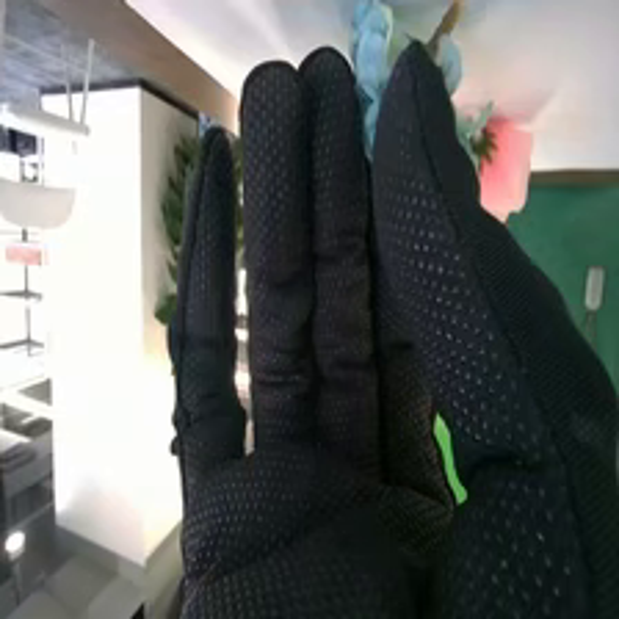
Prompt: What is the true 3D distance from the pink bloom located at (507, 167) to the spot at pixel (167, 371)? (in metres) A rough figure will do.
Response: 3.3 m

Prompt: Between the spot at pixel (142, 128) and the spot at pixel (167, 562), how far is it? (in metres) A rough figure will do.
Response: 2.2 m

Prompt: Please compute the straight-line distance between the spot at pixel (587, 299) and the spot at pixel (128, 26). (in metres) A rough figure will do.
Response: 0.7 m

